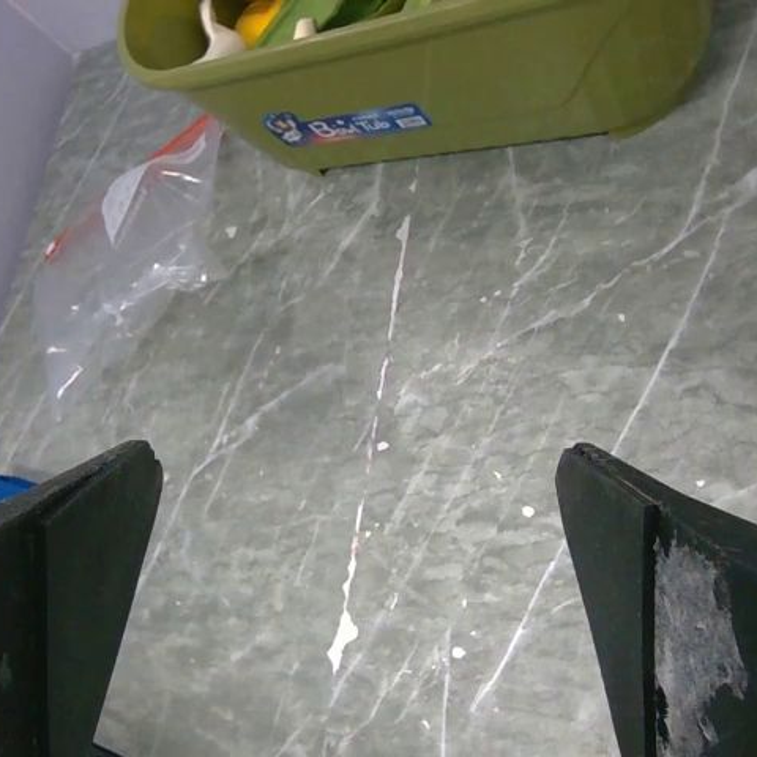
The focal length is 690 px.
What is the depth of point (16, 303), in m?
0.750
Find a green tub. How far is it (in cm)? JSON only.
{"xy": [464, 74], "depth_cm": 38.8}
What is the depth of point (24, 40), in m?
0.803
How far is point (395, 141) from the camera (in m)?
0.474
